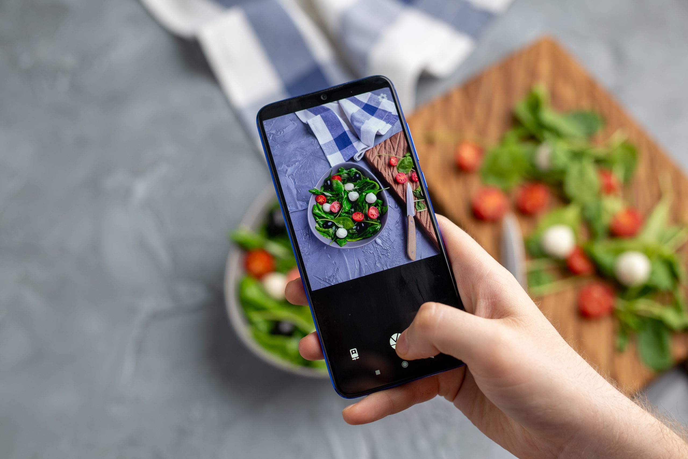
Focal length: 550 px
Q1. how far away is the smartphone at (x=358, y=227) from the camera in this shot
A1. About 0.302 meters.

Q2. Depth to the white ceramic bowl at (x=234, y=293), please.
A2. About 0.462 meters.

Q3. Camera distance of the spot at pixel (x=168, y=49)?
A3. About 0.555 meters.

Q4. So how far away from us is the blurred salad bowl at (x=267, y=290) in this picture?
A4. About 0.464 meters.

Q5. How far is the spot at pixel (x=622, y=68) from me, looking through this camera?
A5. About 0.560 meters.

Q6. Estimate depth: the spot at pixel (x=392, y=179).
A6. About 0.302 meters.

